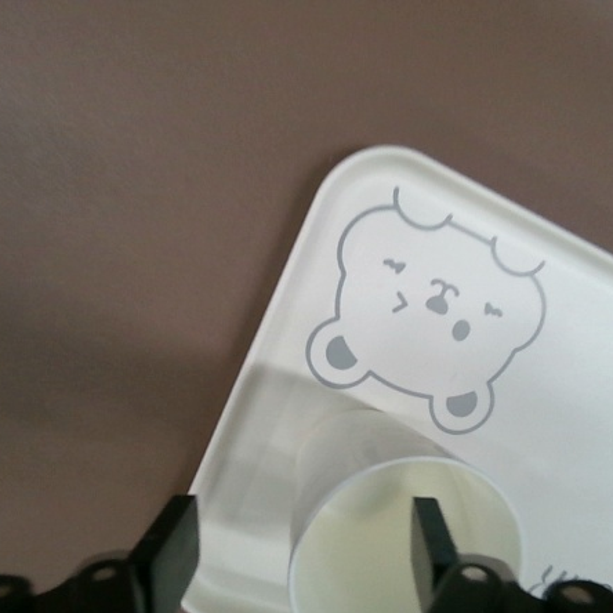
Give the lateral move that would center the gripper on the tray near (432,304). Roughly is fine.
5 cm right

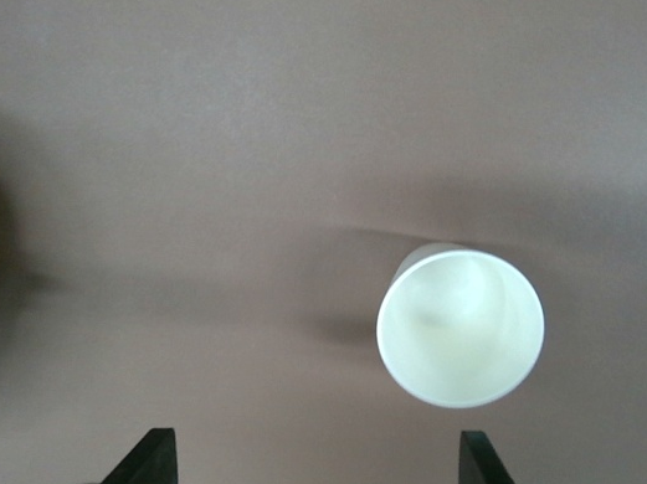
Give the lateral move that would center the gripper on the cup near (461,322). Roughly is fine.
8 cm right

